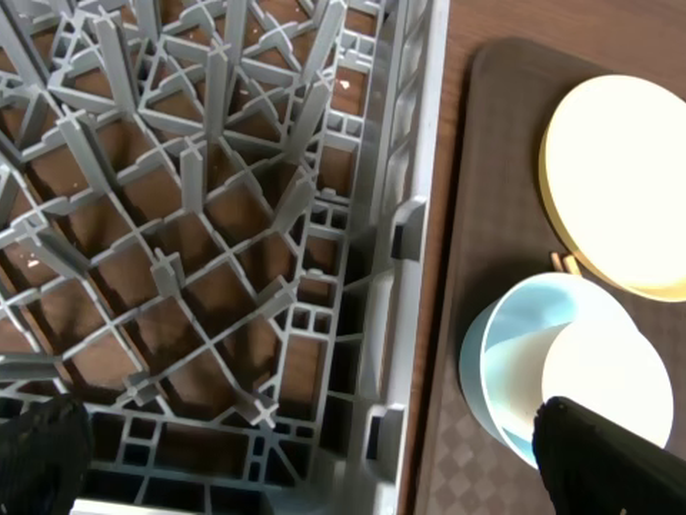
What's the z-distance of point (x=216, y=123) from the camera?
About 277 millimetres
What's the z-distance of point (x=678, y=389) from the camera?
About 365 millimetres
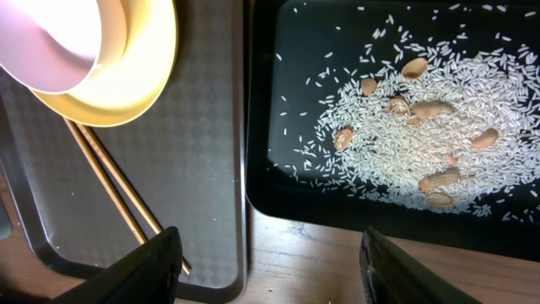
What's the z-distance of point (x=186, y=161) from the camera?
About 284 millimetres
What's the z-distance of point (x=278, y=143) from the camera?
About 256 millimetres
